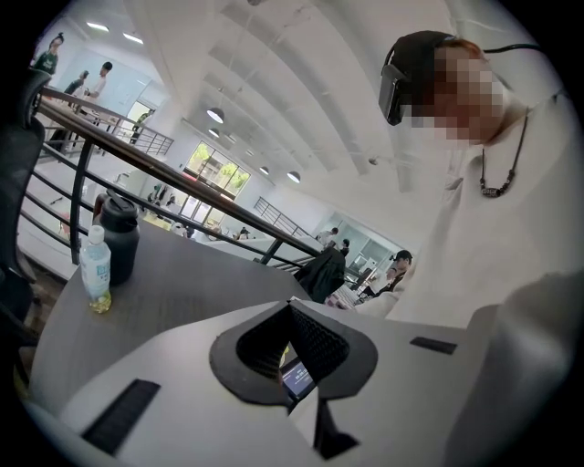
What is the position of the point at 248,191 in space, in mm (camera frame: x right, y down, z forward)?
(-2162, -2193, 6642)

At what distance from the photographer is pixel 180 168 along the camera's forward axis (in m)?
4.83

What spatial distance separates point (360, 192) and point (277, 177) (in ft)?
14.10

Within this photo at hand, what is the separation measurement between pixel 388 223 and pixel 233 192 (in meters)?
6.85

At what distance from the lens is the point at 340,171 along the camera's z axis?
4.95m

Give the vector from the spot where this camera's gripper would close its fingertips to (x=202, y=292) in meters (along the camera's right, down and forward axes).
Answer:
(-0.341, 0.164, 0.330)

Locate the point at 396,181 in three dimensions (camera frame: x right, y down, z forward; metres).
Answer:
(2.972, -1.511, 3.208)

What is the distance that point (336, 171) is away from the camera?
508.4 cm

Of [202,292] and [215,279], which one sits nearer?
[202,292]

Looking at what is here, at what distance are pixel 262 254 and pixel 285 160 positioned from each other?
6.27m

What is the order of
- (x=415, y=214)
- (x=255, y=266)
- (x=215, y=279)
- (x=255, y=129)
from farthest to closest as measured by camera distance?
(x=255, y=129)
(x=415, y=214)
(x=255, y=266)
(x=215, y=279)

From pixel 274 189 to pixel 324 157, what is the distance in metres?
3.15

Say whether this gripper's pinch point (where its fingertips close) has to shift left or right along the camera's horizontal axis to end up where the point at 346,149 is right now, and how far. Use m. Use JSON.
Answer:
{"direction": "right", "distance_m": 1.565}

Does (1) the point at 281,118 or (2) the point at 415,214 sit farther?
(1) the point at 281,118

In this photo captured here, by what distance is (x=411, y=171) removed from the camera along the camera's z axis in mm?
2495

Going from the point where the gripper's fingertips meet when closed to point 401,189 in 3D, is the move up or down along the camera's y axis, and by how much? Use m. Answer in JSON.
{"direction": "up", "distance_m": 1.314}

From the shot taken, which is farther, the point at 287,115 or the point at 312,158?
the point at 312,158

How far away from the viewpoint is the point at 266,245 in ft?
9.17

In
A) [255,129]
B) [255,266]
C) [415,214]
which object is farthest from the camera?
[255,129]

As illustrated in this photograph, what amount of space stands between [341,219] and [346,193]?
1.01 meters

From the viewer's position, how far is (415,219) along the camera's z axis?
2986mm

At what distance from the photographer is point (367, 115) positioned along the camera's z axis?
2150 mm

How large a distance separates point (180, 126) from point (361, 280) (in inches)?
350.54

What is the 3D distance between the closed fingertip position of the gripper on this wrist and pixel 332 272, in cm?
128.4

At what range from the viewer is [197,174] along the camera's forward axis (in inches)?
216.52

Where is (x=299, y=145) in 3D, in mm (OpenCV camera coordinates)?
(312, -3324, 4622)

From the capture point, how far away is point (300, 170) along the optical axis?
6.29 m
